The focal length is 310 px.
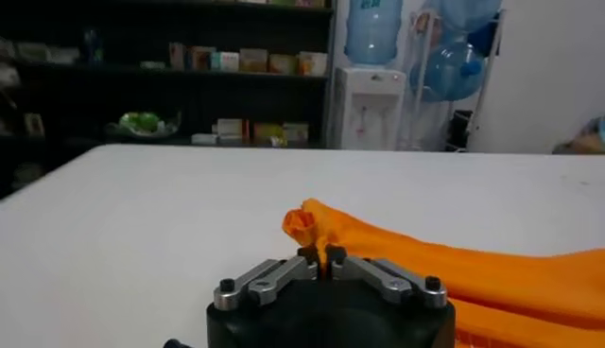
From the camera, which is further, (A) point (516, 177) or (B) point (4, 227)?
(A) point (516, 177)

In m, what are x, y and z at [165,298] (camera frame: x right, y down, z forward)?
(-0.115, 0.102, 0.255)

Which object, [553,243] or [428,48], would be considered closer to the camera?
[553,243]

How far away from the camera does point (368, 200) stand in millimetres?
428

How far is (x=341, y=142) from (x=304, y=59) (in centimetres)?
46.6

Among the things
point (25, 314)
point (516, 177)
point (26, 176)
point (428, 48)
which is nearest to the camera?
point (25, 314)

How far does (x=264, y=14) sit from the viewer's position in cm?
162.8

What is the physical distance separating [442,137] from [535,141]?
65.7 cm

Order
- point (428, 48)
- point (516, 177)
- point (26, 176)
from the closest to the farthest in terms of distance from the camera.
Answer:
point (516, 177)
point (428, 48)
point (26, 176)

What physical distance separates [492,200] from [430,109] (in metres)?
1.651

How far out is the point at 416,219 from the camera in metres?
0.387

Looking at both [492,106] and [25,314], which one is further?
[492,106]

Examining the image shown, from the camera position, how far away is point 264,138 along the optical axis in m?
1.791

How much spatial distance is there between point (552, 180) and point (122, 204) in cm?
66.5

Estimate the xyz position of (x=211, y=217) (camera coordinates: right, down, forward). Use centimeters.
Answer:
(-11.1, 5.1, 37.0)

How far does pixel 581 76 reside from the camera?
6.254 ft

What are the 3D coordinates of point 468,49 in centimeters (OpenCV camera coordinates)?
(80.6, -61.6, 151.2)

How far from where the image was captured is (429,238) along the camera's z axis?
35.0 cm

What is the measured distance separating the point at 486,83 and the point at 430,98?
0.280 meters

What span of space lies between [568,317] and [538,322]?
0.093ft

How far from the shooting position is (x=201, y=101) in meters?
1.803

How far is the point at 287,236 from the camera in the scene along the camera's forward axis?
13.41 inches

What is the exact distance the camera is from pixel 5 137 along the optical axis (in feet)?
5.236
